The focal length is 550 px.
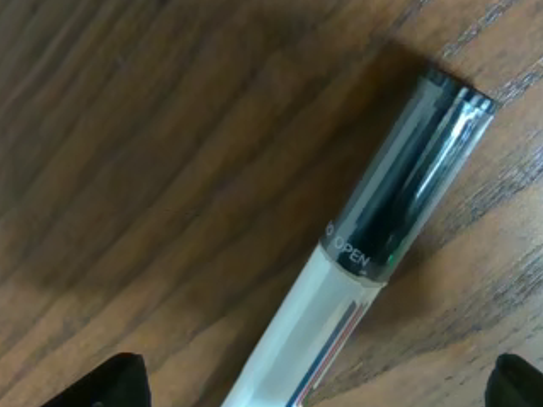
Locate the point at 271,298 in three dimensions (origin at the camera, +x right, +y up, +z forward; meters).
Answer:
(0.000, -0.021, 0.123)

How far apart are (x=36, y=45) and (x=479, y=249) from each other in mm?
102

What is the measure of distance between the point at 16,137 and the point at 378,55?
8.3cm

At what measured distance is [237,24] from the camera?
0.108m

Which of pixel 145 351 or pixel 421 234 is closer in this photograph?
pixel 421 234

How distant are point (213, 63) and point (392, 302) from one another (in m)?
0.062

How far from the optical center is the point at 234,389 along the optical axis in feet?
0.401

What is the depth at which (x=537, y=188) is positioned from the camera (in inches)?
4.04

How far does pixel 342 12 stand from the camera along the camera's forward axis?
4.04 inches

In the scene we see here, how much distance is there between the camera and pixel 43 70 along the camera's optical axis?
12.2cm

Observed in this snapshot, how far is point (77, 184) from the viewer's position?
0.128m

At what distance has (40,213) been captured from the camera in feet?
0.437

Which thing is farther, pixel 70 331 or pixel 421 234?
pixel 70 331

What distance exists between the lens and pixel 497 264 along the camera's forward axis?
0.109 m

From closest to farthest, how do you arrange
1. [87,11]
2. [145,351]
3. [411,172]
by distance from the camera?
1. [411,172]
2. [87,11]
3. [145,351]

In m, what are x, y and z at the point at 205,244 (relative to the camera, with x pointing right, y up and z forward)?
(-0.014, -0.009, 0.124)

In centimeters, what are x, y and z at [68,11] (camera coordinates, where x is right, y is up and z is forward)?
(-4.2, 4.0, 11.7)

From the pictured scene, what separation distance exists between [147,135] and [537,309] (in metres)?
0.089

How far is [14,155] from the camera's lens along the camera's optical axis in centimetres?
13.0

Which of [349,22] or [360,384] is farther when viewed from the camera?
[360,384]

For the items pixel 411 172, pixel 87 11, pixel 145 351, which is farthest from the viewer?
pixel 145 351

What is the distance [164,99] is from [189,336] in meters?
0.055

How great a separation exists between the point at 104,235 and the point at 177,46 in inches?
1.85
